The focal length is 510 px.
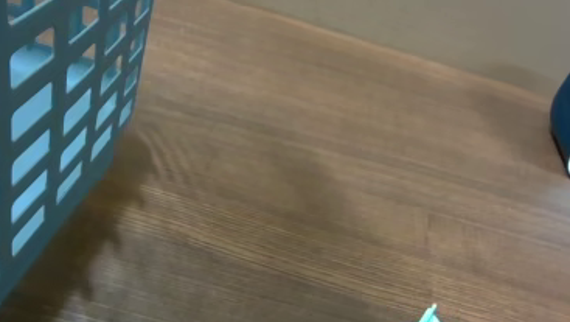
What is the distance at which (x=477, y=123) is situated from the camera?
51.5cm

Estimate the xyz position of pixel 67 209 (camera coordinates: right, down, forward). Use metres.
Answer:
(-0.119, 0.026, 0.270)

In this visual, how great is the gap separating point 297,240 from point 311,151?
0.101 m

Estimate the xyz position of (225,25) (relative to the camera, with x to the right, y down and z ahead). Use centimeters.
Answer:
(-6.5, -14.7, 55.8)

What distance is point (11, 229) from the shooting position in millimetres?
205

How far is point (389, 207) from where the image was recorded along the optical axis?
380 millimetres

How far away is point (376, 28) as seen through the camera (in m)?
0.605

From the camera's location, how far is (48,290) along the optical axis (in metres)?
0.259

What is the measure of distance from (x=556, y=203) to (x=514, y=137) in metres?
0.092

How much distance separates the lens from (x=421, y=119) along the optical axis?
0.497 metres

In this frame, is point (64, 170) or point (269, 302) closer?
point (64, 170)

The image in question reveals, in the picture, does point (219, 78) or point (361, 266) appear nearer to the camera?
point (361, 266)

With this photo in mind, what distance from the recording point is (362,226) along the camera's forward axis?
14.07 inches

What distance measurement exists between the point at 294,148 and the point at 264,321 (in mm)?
167

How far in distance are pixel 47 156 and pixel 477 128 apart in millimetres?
418

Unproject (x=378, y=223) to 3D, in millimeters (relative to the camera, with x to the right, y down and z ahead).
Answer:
(67, 45, 364)

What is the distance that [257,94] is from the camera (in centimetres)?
46.2

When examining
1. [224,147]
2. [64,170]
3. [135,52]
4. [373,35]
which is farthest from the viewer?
[373,35]

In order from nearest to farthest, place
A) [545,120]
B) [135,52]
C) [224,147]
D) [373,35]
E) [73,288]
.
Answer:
[73,288], [135,52], [224,147], [545,120], [373,35]

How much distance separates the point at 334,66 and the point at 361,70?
29 mm

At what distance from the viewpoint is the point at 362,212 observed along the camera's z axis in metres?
0.370

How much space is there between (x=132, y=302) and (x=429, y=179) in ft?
0.856

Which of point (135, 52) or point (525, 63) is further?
point (525, 63)
